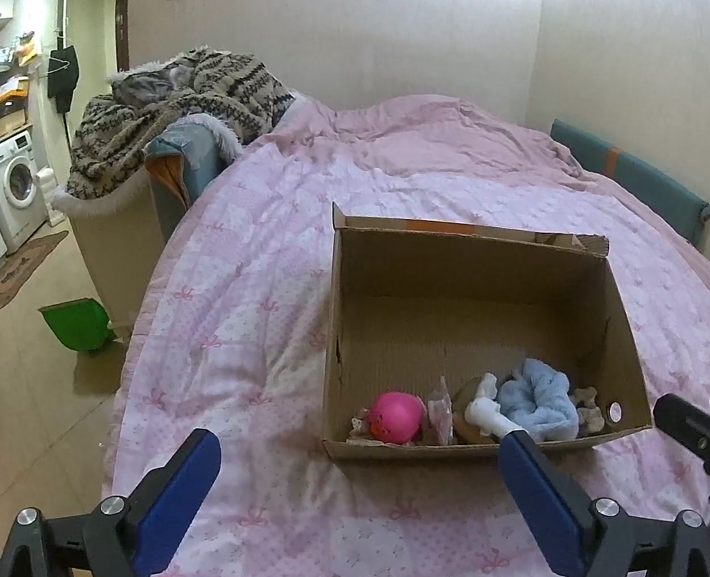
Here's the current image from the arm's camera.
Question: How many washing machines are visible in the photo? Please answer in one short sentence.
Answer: There is one washing machine visible.

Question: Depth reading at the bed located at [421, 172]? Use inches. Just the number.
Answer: 38.9

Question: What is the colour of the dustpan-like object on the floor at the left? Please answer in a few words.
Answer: Bright green

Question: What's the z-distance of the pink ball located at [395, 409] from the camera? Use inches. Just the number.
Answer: 10.5

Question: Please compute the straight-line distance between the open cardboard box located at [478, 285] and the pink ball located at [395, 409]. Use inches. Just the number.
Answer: 6.6

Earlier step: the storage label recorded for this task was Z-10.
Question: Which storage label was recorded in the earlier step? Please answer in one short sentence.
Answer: The recorded storage label was Z-10.

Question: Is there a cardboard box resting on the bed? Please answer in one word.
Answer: Yes

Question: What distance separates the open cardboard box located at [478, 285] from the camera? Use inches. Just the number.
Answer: 14.1

